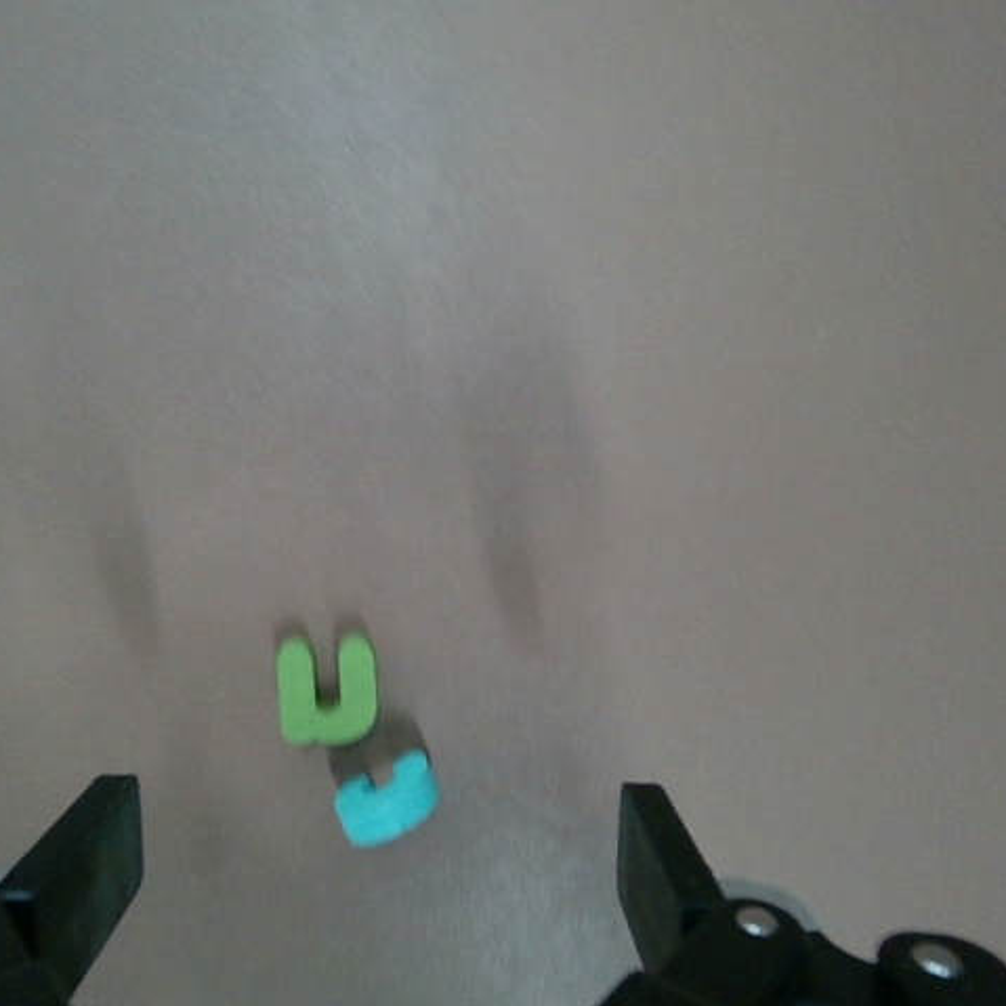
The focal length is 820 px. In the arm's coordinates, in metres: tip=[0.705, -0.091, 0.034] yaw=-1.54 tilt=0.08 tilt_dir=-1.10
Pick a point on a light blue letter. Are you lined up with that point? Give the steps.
Light blue letter: pixel (387, 801)
Spot straight below the gripper: (381, 775)
Gap right in the image ≈ 0.002 m
Gap up in the image ≈ -0.004 m
Image right, in the arm's axes = (cos(yaw), sin(yaw)) = (cos(-1.54), sin(-1.54)) = (0.031, -1.000)
Image up, in the arm's axes = (-sin(yaw), cos(yaw)) = (1.000, 0.031)
Move = gap right × image right + gap up × image up = 0.002 × (0.031, -1.000) + (-0.004) × (1.000, 0.031) = (-0.004, -0.002) m
Goal = tip + move = (0.705, -0.091) + (-0.004, -0.002) = (0.701, -0.093) m
Distance to move = √((-0.004)² + (-0.002)²) = 0.004 m
Lined up (within 0.02 m)? 0.004 < 0.02, so yes
